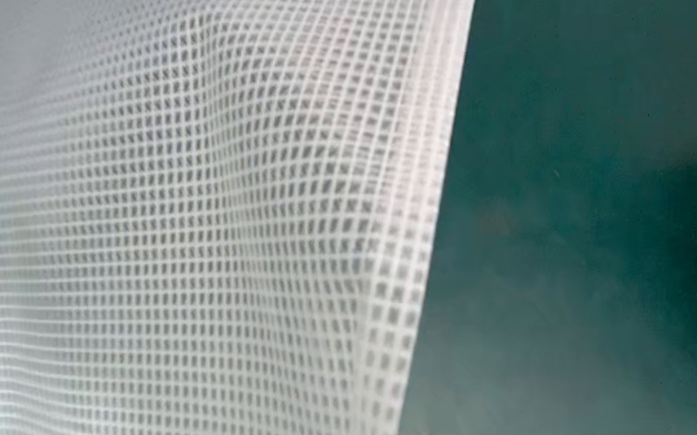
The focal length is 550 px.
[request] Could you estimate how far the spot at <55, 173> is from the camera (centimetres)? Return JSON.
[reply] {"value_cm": 15.1}
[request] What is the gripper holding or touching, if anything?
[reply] The gripper can't be seen in this photo, so it isn't possible to tell.
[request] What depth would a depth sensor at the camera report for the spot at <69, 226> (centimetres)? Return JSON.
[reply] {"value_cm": 14.8}
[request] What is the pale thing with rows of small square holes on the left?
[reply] A sheet of white mesh
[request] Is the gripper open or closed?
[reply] Can't tell, it's not in view
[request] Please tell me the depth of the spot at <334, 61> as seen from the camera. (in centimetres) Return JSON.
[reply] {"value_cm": 12.0}
